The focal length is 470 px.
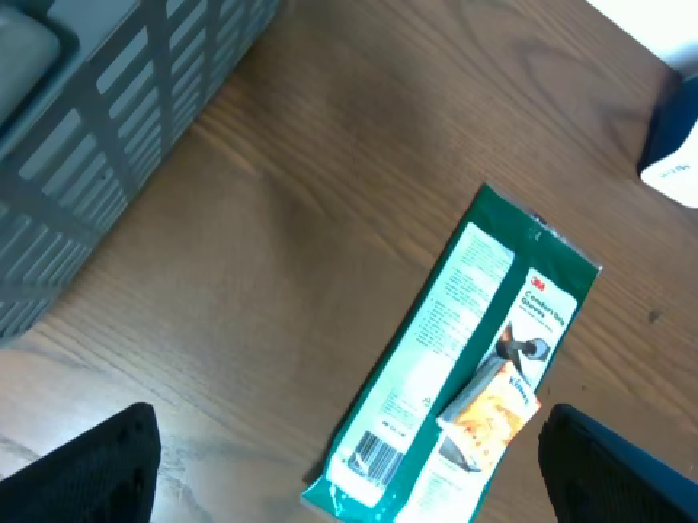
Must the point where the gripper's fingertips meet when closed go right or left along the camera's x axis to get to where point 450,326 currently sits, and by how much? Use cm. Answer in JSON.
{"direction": "right", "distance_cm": 8.3}

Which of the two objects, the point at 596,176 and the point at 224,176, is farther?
the point at 596,176

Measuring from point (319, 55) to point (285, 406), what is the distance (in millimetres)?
289

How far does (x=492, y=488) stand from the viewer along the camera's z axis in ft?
1.302

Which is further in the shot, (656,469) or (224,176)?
(224,176)

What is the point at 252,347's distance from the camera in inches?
14.13

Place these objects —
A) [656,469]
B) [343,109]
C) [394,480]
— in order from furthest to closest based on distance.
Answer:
[343,109]
[394,480]
[656,469]

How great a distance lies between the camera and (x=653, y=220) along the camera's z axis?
480 millimetres

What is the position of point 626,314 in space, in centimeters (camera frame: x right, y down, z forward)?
(27.1, 5.2, 45.7)

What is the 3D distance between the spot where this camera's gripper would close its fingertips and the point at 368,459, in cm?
28.9

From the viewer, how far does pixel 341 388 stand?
373mm

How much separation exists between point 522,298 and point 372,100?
21.6cm

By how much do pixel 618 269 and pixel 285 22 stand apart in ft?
1.268

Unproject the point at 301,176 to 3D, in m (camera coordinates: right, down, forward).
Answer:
(-0.039, -0.069, 0.384)

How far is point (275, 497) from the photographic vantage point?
35.1 cm

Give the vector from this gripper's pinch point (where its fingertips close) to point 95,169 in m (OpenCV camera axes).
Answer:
(-0.106, -0.073, 0.102)

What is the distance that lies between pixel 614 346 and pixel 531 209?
0.155 meters

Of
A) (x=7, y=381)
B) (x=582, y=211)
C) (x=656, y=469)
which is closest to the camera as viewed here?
(x=656, y=469)

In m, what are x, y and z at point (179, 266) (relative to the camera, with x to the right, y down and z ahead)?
(-0.126, 0.004, 0.351)

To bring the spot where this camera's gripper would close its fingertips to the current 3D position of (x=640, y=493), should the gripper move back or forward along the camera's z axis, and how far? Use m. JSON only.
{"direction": "back", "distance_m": 0.031}

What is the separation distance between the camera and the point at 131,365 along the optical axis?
0.335 m

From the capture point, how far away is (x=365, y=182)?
399mm

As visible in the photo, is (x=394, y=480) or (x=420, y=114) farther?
(x=420, y=114)

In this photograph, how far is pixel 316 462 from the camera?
1.188 feet

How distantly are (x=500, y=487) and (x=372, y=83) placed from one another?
365 mm

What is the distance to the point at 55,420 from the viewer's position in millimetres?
319
